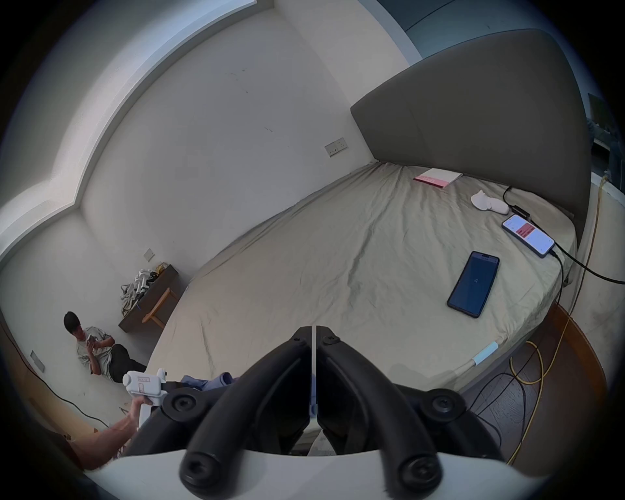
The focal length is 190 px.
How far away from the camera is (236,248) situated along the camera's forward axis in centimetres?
138.1

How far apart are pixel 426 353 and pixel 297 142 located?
4.885 feet

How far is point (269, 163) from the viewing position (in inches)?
52.55

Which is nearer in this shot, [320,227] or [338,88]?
[320,227]

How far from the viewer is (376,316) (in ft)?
1.214

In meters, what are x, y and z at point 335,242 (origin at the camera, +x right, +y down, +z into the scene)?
(0.087, -0.032, 0.700)

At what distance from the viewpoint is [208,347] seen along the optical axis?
0.573 metres

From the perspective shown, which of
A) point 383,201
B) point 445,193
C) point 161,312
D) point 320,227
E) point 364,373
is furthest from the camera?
point 161,312

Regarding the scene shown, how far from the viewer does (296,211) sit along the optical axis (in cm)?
129.4

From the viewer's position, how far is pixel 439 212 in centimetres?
50.5

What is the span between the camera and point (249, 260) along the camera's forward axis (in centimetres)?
104.1

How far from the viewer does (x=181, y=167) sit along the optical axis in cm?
121.6

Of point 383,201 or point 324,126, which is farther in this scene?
point 324,126

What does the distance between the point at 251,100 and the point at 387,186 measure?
1221 mm

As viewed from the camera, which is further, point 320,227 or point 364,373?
point 320,227

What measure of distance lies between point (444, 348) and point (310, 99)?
5.358ft

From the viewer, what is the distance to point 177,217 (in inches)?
55.41

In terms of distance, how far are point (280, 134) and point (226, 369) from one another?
4.884 feet

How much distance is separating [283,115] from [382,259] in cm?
133.5

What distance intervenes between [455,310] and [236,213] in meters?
1.579

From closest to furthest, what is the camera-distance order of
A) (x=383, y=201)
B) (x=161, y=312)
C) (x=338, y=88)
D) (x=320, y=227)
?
(x=383, y=201) < (x=320, y=227) < (x=338, y=88) < (x=161, y=312)

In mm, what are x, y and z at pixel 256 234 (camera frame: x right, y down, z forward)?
(-425, -118, 1363)

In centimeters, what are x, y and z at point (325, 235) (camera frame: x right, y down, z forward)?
(5.6, -6.2, 78.3)
